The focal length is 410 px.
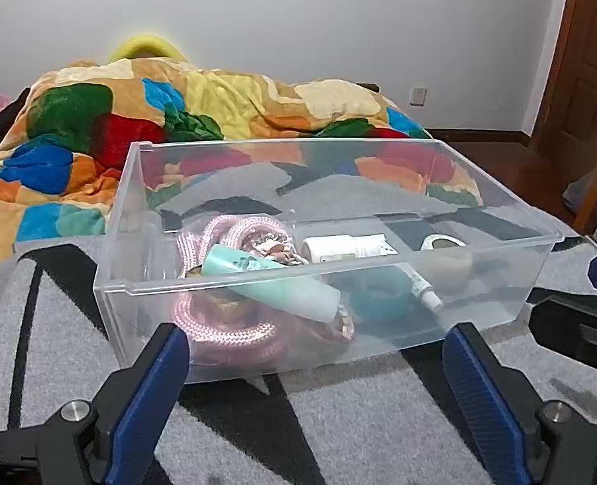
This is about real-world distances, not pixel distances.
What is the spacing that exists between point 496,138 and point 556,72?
0.582 meters

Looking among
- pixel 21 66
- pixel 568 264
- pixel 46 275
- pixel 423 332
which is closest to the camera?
pixel 423 332

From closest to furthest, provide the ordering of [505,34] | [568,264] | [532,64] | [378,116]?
[568,264], [378,116], [505,34], [532,64]

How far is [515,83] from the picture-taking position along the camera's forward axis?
2.073 m

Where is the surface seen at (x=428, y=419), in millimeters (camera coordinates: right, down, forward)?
(66, 93, 190)

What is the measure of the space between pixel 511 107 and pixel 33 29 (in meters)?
2.580

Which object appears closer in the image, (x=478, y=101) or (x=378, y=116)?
(x=378, y=116)

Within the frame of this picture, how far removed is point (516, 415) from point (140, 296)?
13.7 centimetres

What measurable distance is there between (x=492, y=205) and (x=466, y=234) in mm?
45

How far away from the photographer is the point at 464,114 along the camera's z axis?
2117mm

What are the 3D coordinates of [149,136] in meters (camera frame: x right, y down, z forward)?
(-0.264, -0.183, 0.666)

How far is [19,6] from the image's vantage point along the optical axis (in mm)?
1129

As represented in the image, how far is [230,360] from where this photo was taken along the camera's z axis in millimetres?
196

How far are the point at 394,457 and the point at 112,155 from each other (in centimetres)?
63.1

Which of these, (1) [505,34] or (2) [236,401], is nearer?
(2) [236,401]

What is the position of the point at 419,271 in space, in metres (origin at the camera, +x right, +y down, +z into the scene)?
(0.058, 0.015, 0.191)

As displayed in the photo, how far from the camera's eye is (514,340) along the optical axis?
238mm

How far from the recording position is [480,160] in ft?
6.631

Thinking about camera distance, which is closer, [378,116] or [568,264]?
[568,264]

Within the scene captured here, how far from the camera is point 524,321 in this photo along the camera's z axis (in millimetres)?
253

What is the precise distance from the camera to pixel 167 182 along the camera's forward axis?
0.290 metres

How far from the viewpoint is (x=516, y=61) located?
6.473 ft

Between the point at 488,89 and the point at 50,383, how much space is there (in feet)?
7.964
